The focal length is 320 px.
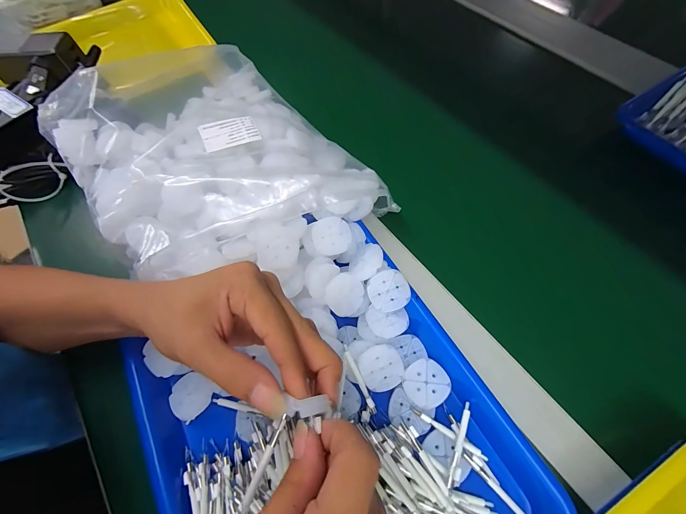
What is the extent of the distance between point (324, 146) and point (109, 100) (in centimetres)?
26.5

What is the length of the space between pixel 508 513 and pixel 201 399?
252mm

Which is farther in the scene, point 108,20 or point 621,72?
point 108,20

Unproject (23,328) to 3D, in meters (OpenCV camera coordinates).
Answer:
(-0.260, 0.059, 0.262)

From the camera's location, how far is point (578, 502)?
23.0 centimetres

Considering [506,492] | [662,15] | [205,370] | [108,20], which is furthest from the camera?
[662,15]

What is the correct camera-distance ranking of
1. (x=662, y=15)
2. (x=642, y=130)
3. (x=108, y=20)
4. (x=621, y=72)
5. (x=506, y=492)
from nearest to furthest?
(x=506, y=492), (x=642, y=130), (x=621, y=72), (x=108, y=20), (x=662, y=15)

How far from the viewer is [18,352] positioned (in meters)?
0.254

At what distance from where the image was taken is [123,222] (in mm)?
320

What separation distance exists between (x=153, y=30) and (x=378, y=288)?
687mm

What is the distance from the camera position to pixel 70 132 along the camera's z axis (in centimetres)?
36.1

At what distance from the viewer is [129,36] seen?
1.982ft

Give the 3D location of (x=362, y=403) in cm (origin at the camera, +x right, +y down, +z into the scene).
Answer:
(1.7, 12.2, 26.4)

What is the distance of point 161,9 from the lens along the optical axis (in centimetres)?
58.7

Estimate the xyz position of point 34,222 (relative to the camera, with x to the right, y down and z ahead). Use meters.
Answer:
(-0.391, -0.044, 0.406)

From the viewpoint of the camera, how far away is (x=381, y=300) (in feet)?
0.923

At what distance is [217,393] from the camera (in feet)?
0.900

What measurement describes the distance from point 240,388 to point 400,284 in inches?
6.11

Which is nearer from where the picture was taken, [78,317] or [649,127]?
[78,317]

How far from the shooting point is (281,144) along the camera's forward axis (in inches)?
14.07

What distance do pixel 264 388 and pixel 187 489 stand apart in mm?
145

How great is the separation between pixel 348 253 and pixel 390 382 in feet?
0.401

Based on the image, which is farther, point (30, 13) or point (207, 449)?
point (30, 13)
